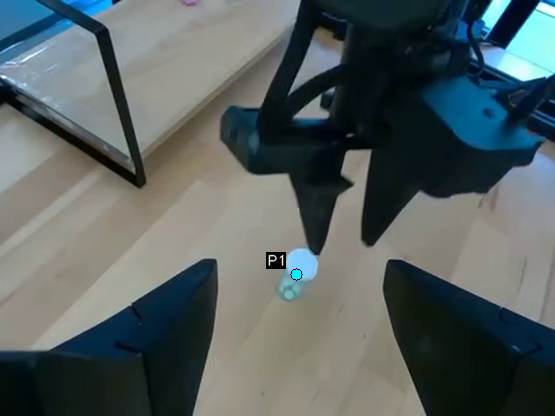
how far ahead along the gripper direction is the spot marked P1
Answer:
178 mm
